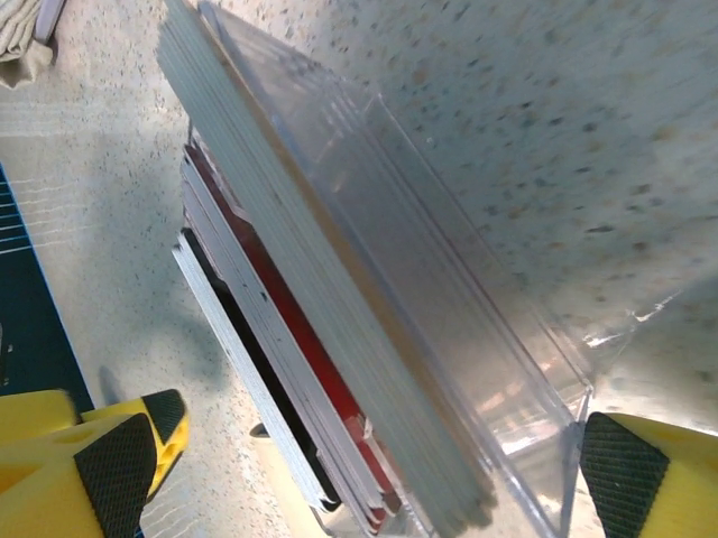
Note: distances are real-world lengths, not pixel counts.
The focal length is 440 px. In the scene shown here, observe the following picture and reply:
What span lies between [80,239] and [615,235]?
47.6 cm

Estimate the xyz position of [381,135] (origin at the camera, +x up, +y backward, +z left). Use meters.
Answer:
(0.041, -0.129, -0.006)

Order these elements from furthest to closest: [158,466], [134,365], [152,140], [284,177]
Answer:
[134,365] > [152,140] > [158,466] > [284,177]

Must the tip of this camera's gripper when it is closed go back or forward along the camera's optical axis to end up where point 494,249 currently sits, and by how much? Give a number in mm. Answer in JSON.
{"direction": "forward", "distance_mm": 27}

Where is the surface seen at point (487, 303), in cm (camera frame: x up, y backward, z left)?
(-0.8, -11.7, -3.4)

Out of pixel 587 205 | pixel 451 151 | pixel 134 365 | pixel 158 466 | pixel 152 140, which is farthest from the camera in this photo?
pixel 134 365

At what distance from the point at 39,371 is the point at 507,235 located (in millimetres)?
781

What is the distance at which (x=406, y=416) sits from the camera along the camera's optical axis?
6.7cm

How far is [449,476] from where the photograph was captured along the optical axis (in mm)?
65

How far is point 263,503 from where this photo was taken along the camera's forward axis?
0.283 metres

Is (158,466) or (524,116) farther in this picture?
(158,466)

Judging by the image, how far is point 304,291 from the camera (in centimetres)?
7.5

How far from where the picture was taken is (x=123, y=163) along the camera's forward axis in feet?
0.968

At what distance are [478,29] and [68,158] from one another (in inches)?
15.80

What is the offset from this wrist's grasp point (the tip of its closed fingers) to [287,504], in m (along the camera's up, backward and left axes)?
(-0.102, -0.164, 0.044)

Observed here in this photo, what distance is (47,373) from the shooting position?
0.671 m

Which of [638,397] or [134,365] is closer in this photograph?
[638,397]

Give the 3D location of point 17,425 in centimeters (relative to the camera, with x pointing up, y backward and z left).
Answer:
(-5.2, -14.7, 11.6)

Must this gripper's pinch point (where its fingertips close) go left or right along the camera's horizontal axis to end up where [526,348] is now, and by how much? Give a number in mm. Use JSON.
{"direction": "right", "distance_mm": 42}

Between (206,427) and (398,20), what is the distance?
0.295 meters

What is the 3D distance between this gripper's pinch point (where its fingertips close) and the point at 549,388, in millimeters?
51

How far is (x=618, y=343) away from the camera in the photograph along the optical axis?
0.103 m

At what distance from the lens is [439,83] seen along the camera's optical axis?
0.118 metres

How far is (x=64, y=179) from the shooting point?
1.367 ft

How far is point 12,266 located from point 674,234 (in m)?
0.842

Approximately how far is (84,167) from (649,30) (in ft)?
1.306

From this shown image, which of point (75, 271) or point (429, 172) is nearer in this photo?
point (429, 172)
